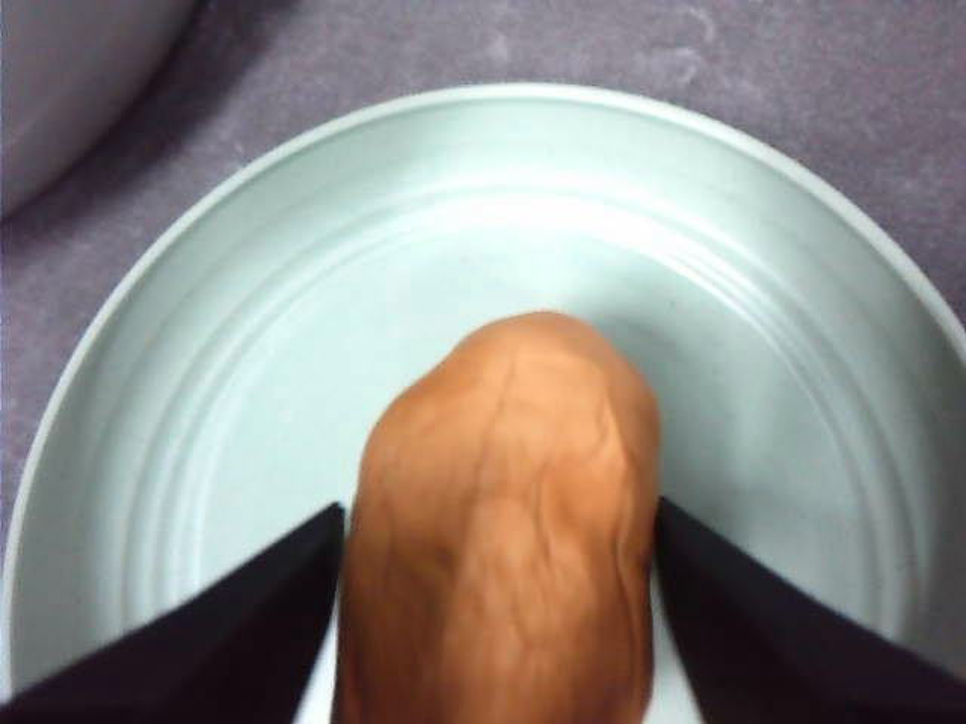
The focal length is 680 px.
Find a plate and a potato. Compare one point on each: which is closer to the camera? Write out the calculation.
Plate: pixel (227, 385), depth: about 16.8 cm
Potato: pixel (494, 607), depth: about 9.0 cm
Compare the depths: 9.0 < 16.8
Closer: potato
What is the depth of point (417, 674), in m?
0.090
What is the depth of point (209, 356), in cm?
16.8
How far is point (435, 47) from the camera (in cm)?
19.0
